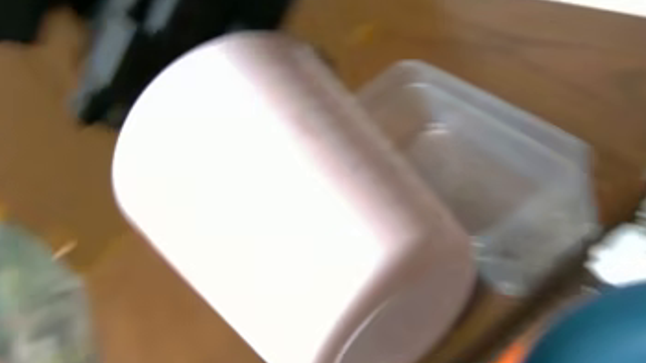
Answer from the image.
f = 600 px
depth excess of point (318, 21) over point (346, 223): 878mm
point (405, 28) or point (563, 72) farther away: Point (405, 28)
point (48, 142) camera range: 940mm
